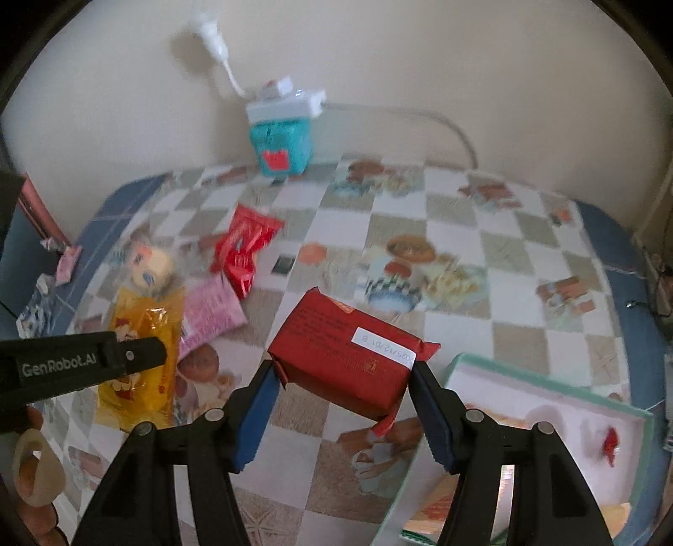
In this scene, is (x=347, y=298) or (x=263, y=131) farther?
(x=263, y=131)

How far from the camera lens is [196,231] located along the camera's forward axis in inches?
12.27

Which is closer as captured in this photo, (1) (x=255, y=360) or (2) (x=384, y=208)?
(1) (x=255, y=360)

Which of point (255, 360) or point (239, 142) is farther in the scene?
point (239, 142)

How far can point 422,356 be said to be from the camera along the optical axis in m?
0.109

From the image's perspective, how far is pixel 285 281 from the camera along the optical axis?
251mm

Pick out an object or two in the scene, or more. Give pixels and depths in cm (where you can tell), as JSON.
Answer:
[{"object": "loose red wrapper", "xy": [244, 248], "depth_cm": 22.4}, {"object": "cream wall", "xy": [421, 63]}]

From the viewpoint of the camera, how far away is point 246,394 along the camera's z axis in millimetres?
84

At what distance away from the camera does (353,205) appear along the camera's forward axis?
308 mm

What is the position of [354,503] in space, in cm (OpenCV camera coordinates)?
(0.9, 15.0, 14.2)

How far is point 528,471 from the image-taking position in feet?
0.165

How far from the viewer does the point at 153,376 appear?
0.124m

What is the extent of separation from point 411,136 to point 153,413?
0.451 m

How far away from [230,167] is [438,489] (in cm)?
53.2

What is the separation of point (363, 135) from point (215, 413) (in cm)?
41.1

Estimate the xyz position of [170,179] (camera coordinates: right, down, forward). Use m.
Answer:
(-0.363, -0.247, 0.419)

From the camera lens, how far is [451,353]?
199mm

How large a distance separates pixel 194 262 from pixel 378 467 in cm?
29.1
